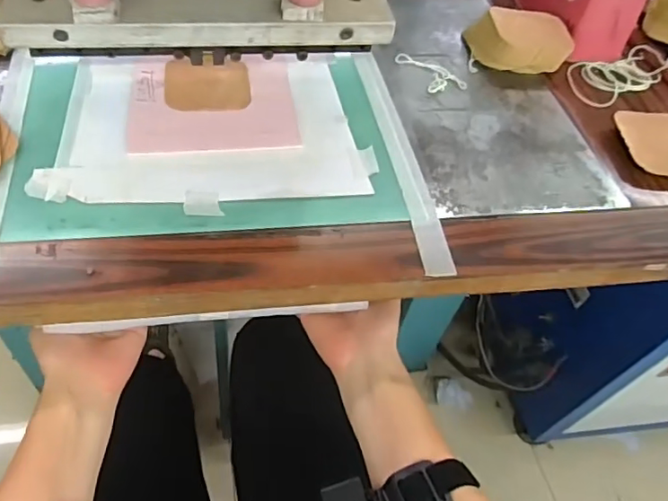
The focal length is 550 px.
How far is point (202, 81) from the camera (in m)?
0.54
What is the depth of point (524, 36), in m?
0.58
